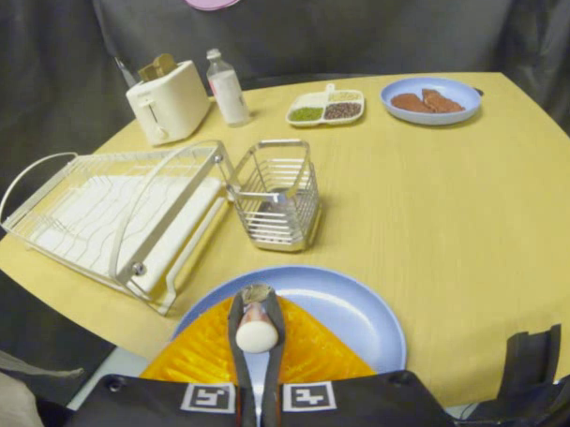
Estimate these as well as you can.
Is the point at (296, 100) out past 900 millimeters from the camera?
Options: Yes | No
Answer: No
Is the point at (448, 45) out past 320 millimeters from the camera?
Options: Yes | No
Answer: Yes
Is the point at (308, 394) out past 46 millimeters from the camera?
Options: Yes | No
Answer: Yes
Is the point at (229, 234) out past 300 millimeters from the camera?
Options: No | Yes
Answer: Yes
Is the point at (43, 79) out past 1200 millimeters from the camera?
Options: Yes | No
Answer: No
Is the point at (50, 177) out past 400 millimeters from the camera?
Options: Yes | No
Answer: Yes
